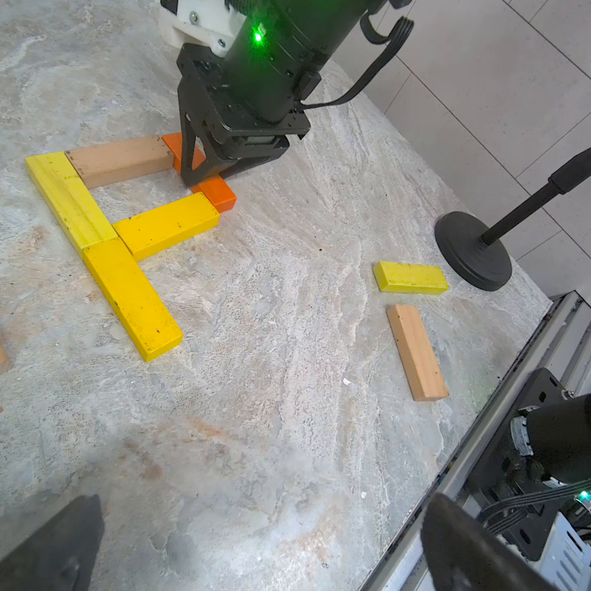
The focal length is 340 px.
[request] Looking at this photo, what's the depth of the yellow building block seen at column 175, row 221?
[reply] In camera coordinates, the yellow building block seen at column 175, row 221 has a depth of 28.5 cm.
[request] Which is nearer to us in this shot, the orange block seen at column 216, row 190 or the yellow bar seen at column 88, row 228?
[reply] Of the orange block seen at column 216, row 190 and the yellow bar seen at column 88, row 228, nearest the camera position is the yellow bar.
[request] How wide is the yellow bar seen at column 88, row 228, so I know how far to open the claw?
[reply] The width of the yellow bar seen at column 88, row 228 is 3.1 cm.
[request] Could you tell me how far apart the orange block seen at column 216, row 190 and the yellow bar seen at column 88, row 228 really are?
[reply] The distance from the orange block seen at column 216, row 190 to the yellow bar seen at column 88, row 228 is 11.9 cm.
